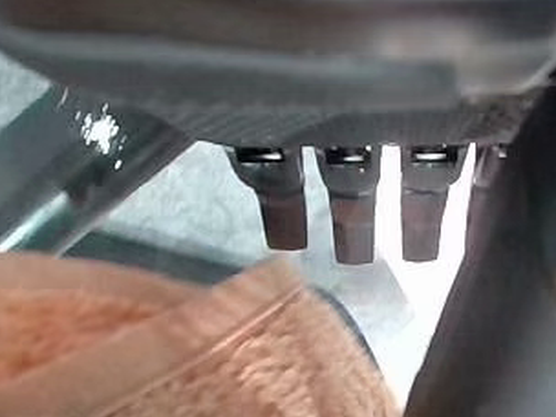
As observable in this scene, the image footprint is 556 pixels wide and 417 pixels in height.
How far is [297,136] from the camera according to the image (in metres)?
0.100

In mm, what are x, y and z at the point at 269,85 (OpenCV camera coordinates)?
(-1, -13, 64)

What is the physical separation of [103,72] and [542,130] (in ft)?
0.154

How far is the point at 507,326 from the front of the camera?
5.5cm

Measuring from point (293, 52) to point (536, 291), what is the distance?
3.4 cm

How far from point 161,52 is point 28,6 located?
0.012 meters

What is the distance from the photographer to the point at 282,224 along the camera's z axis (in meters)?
0.166

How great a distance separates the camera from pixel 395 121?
0.085 metres

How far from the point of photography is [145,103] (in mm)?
74

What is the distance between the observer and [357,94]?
0.062 metres

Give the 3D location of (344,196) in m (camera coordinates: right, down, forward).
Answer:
(0.020, -0.003, 0.170)

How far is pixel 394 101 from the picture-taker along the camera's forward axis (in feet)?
0.205

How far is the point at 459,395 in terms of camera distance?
0.064 metres

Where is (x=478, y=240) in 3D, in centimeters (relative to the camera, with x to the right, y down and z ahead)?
(2.3, 0.4, 6.2)

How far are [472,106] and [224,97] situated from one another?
0.099 ft

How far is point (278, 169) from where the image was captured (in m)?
0.144
